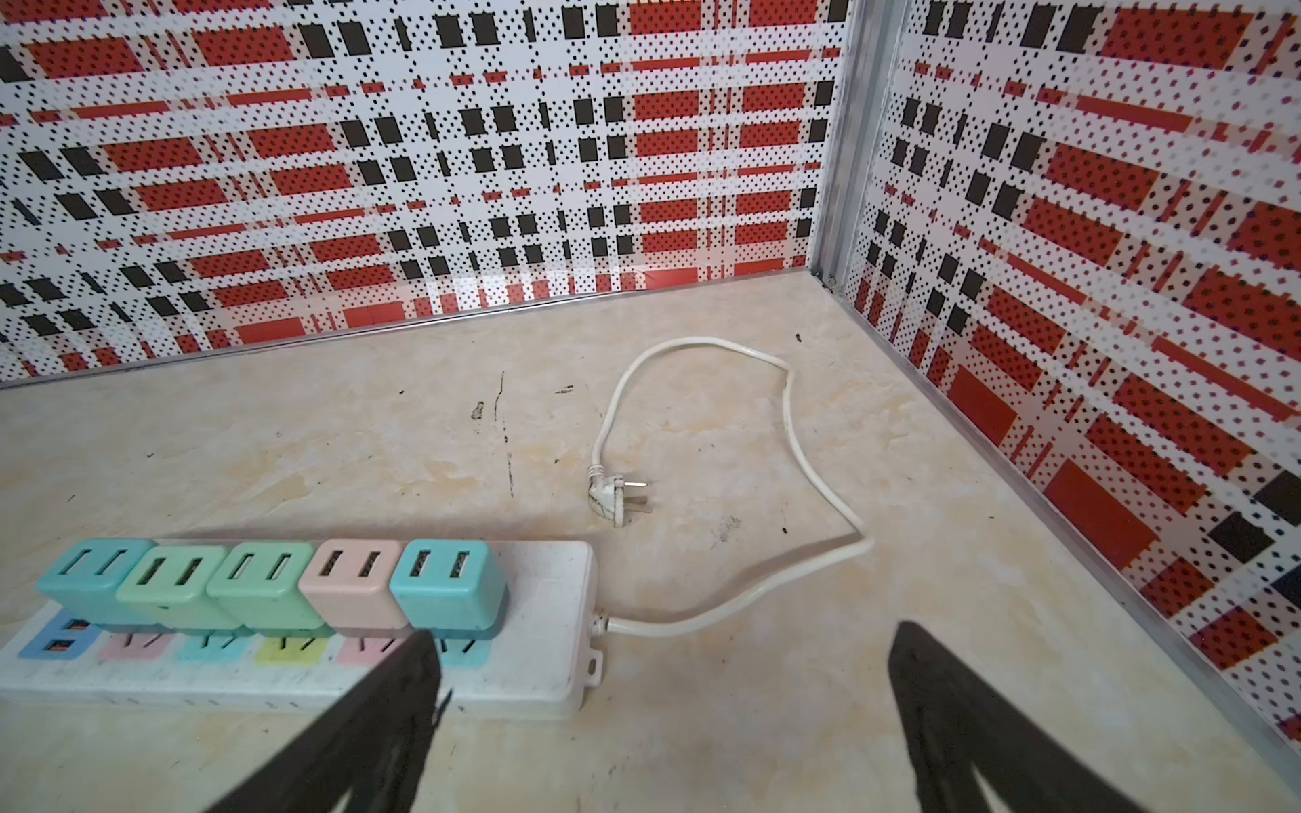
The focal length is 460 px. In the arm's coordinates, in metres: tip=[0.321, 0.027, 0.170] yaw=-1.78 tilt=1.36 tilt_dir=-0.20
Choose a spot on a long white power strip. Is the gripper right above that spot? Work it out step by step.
Long white power strip: at (543, 634)
Going straight down, the gripper lands: below the picture
Offset right in the picture ≈ -0.061 m
Offset up in the picture ≈ 0.066 m
Picture right, in the arm's axes = (cos(yaw), sin(yaw)) = (cos(-1.78), sin(-1.78)) = (-0.208, -0.978)
Picture up, in the arm's axes = (-sin(yaw), cos(yaw)) = (0.978, -0.208)
Move = offset right · picture right + offset up · picture up = -0.061 · (-0.208, -0.978) + 0.066 · (0.978, -0.208) = (0.077, 0.046) m
Goal = tip + move = (0.321, 0.027) + (0.077, 0.046) = (0.398, 0.073) m
Length of the move = √(0.077² + 0.046²) = 0.090 m
Lined up (within 0.02 m)? 0.090 ≥ 0.02, so no
